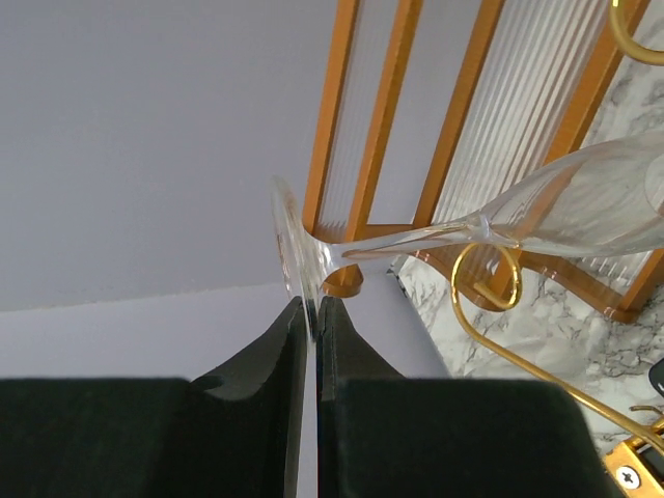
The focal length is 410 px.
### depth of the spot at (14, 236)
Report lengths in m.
0.492

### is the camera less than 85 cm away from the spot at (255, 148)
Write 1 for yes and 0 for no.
1

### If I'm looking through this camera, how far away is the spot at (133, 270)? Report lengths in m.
0.598

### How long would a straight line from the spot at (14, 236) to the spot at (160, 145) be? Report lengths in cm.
21.6

